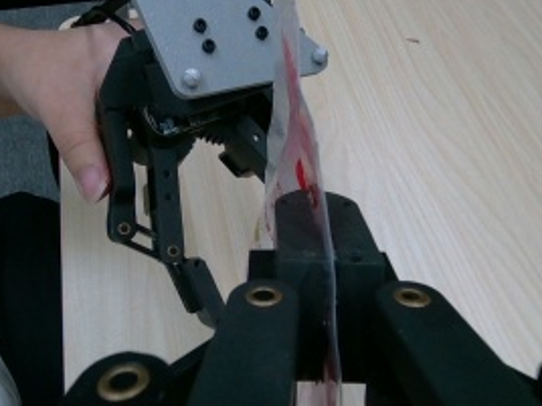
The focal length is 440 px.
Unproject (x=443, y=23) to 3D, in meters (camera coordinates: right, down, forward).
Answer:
(0.200, -0.208, 0.501)

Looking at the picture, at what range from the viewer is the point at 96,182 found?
19.3 centimetres

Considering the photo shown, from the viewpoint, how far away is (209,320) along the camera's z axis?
0.641 ft

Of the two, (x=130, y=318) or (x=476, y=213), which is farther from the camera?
(x=476, y=213)

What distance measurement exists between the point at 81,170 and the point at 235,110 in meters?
0.074

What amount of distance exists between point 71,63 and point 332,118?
0.867ft

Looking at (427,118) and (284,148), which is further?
(427,118)

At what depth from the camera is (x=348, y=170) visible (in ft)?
1.310

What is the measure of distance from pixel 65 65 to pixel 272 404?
0.215 meters

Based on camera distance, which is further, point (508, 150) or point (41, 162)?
point (41, 162)

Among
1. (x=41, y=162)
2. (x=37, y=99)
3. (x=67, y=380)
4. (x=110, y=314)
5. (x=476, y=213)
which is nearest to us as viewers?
(x=37, y=99)

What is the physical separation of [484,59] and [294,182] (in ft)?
1.472

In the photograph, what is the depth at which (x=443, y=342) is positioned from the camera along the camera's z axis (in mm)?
60

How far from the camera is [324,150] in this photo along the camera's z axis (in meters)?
0.409

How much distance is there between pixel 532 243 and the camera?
37.2 cm

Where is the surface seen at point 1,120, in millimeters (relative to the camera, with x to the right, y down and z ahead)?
(-707, -218, 1149)

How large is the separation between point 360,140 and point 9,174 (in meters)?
0.987

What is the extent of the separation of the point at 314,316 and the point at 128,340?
278mm

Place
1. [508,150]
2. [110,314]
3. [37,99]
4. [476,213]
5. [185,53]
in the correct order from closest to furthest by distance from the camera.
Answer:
1. [185,53]
2. [37,99]
3. [110,314]
4. [476,213]
5. [508,150]

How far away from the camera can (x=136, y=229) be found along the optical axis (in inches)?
7.34

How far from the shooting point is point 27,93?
0.730 feet

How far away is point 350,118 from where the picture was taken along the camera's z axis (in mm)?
428

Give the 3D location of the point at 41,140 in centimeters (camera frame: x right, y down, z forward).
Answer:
(-58.8, -16.1, 112.6)
